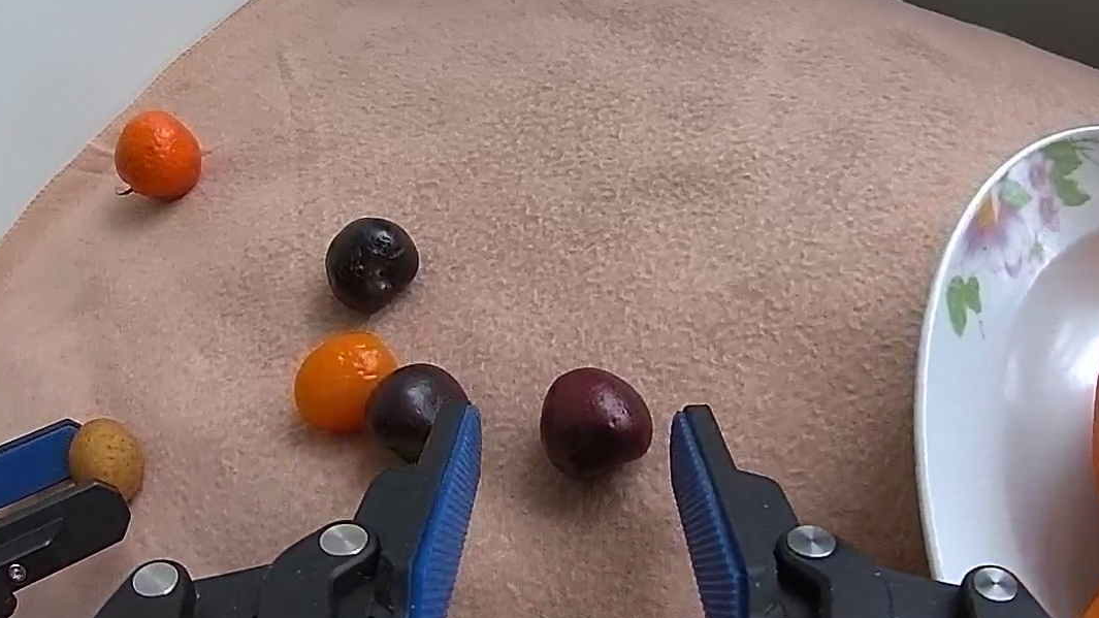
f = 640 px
Imagine arms parked at each side of the frame. Which arm, right or left, would need to stretch more to reach the brown kiwi-like fruit located at (102, 453)?
right
Which direction, right or left, in the image should the dark wrinkled fruit located at (595, 420) be carried to place it onto the brown kiwi-like fruit located at (102, 453)?
left
If you swept your gaze across the photo from one side edge to the other, which edge, right or left, should you start from to reach the flowered plate located at (1042, 257) as late as possible?
left
